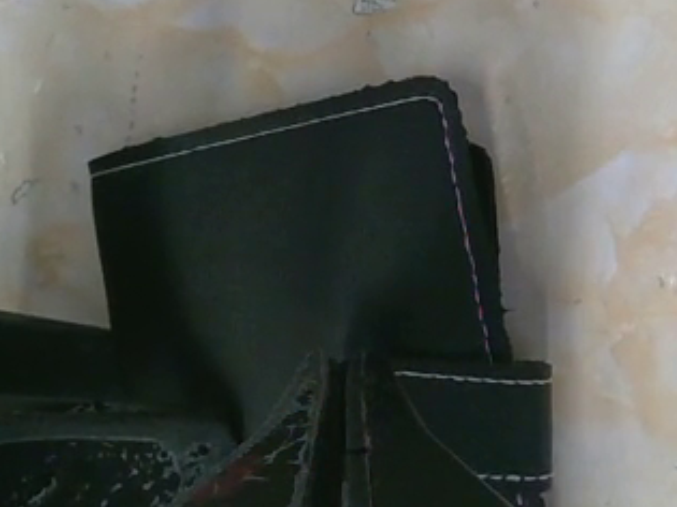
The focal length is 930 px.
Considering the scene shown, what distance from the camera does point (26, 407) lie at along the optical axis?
14.2 centimetres

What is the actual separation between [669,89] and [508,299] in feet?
0.15

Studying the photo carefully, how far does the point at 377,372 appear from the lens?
13.2 centimetres

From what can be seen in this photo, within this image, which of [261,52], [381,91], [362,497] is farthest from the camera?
[261,52]

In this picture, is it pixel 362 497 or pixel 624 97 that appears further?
pixel 624 97

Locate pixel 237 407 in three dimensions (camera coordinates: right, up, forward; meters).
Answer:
(-0.018, -0.028, 0.171)

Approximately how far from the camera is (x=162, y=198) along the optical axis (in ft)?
0.56

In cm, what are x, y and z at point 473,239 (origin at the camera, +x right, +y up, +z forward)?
(2.3, 0.2, 15.5)

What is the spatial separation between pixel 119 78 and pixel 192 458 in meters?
0.08

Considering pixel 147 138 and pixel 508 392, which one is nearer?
pixel 508 392

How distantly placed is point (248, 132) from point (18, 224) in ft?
0.22

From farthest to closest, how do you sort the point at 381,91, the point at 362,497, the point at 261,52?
the point at 261,52, the point at 381,91, the point at 362,497

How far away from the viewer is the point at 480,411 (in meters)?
0.16

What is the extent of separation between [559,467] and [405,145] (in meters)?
0.07

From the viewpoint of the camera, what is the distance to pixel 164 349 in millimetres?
175

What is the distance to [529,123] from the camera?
0.17 meters

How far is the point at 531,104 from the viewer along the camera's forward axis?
0.17 metres

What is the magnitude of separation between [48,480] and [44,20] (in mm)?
99

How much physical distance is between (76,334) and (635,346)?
0.10 m

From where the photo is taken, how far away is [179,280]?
172 millimetres

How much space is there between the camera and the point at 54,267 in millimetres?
200

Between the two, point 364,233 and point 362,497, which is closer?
point 362,497

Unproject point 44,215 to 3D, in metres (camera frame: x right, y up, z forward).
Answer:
(-0.062, 0.008, 0.200)
